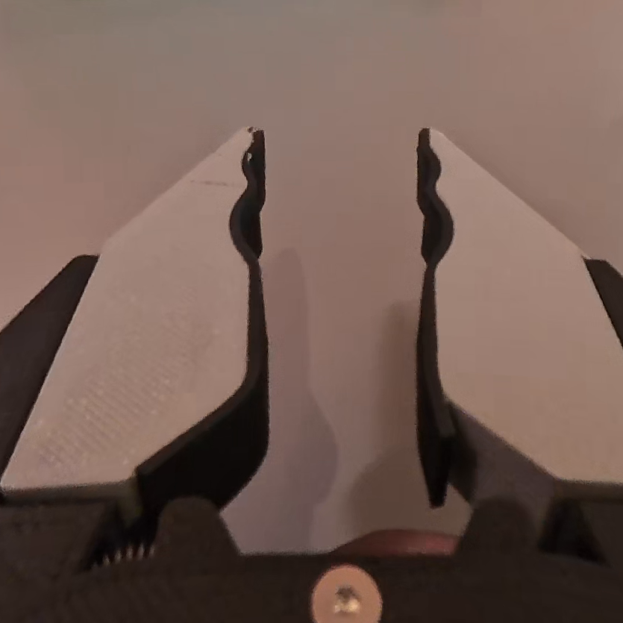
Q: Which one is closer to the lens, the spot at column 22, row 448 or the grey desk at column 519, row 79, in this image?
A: Closer: the spot at column 22, row 448
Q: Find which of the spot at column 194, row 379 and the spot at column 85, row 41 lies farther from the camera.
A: The spot at column 85, row 41, I'd say.
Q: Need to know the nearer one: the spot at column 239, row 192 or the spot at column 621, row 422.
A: That's the spot at column 621, row 422.
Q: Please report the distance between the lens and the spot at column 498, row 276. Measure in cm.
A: Maybe 8.9 cm.
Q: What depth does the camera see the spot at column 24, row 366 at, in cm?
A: About 8.0 cm.
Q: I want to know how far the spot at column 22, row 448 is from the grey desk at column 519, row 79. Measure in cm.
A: It comes to 25.7 cm.
